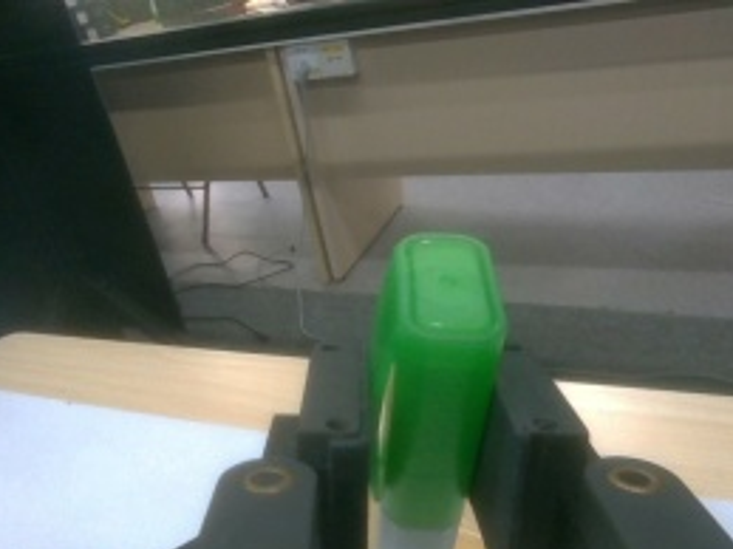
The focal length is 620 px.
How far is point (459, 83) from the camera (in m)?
1.34
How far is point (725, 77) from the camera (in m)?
1.15
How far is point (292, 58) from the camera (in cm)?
143.9
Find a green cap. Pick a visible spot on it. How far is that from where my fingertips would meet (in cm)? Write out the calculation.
Where the fingertips would meet: at (406, 386), depth ~ 11.2 cm
Green cap: at (440, 312), depth ~ 8.3 cm
Ahead = object depth - fingertip depth = 8.3 - 11.2 = -2.9 cm
Right of the fingertips ~ 0.2 cm
Down from the fingertips ~ -1.2 cm
Total distance = sqrt(ahead**2 + right**2 + down**2) = sqrt((-2.9)**2 + 0.2**2 + (-1.2)**2) = 3.1 cm
